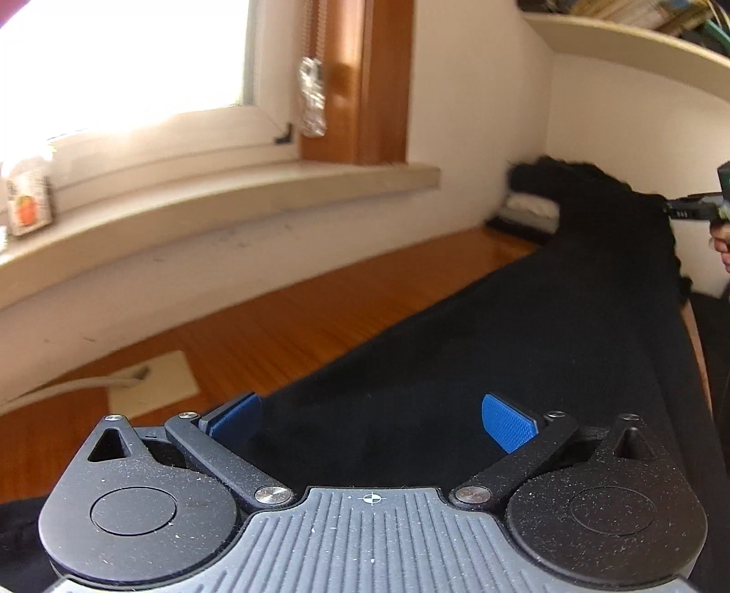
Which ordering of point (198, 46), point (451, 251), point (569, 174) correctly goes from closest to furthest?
point (198, 46)
point (451, 251)
point (569, 174)

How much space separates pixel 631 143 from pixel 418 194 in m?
0.66

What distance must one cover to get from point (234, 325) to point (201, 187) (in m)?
0.12

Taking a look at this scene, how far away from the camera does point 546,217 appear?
0.58 meters

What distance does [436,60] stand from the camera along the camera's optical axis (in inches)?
15.21

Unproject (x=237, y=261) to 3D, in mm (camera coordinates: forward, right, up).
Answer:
(298, -125, 47)

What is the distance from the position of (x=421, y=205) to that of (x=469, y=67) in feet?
0.87

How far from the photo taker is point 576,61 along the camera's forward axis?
0.59 metres

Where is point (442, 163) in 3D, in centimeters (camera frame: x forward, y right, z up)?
(47.6, 10.4, 22.4)

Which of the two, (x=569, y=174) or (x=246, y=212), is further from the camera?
(x=569, y=174)

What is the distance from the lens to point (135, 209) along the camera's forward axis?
0.613ft

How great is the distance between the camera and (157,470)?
0.200ft

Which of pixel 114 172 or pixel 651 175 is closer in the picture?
pixel 114 172

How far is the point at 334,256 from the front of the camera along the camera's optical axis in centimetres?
38.4

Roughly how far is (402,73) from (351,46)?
0.216 feet

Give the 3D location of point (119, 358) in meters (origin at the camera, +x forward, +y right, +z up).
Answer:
(0.224, -0.209, -0.039)

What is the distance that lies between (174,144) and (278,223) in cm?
15.0

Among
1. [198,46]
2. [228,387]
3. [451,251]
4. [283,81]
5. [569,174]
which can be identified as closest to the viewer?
[228,387]

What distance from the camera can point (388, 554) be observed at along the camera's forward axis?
4.5 centimetres

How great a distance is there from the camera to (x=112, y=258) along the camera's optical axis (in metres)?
0.18

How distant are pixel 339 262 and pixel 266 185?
15.6 cm

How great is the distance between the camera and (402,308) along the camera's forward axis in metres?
0.33

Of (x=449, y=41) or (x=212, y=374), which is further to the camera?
(x=449, y=41)
